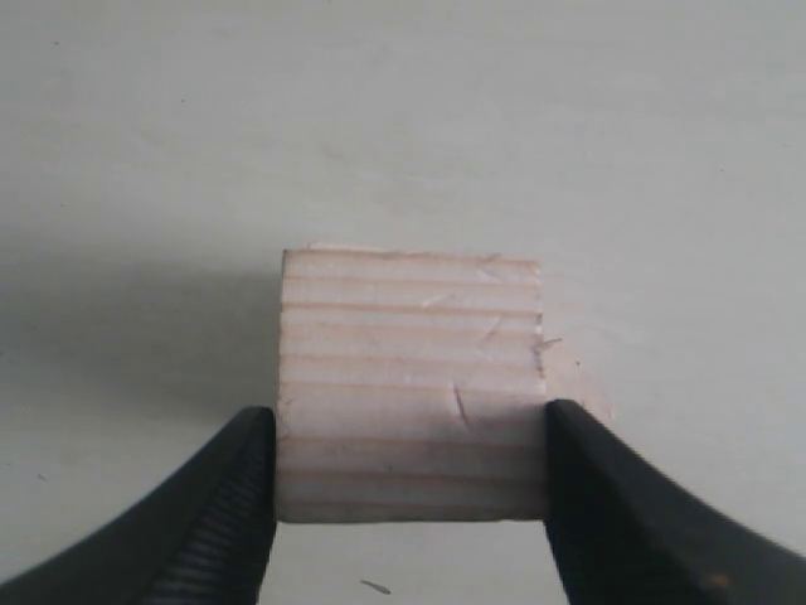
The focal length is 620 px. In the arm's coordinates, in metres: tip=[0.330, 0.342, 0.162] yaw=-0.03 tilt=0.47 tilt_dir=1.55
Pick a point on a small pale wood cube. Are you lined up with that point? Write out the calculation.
Small pale wood cube: pixel (412, 397)
Going straight down, the gripper lands at: (409, 453)
Offset right in the image: about 0.001 m
Offset up in the image: about 0.012 m
Image right, in the arm's axes = (cos(yaw), sin(yaw)) = (cos(-0.03), sin(-0.03)) = (1.000, -0.030)
Image up, in the arm's axes = (-sin(yaw), cos(yaw)) = (0.030, 1.000)
Move = offset right * image right + offset up * image up = 0.001 * (1.000, -0.030) + 0.012 * (0.030, 1.000) = (0.001, 0.012) m
Target = tip + move = (0.330, 0.342) + (0.001, 0.012) = (0.331, 0.354) m
Length of the move = sqrt(0.001^2 + 0.012^2) = 0.012 m
Lined up (within 0.02 m)? 0.012 < 0.02, so yes
